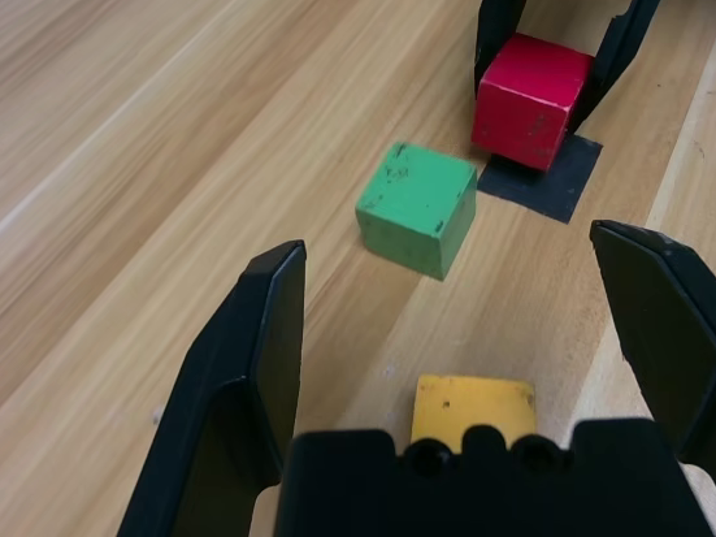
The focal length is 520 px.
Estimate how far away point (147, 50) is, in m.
0.345
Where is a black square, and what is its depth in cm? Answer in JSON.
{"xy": [550, 193], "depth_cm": 25.4}
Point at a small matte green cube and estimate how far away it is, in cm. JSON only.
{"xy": [417, 204], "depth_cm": 21.1}
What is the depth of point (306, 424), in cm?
20.8
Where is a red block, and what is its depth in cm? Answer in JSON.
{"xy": [533, 82], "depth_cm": 21.9}
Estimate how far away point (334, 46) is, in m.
0.331
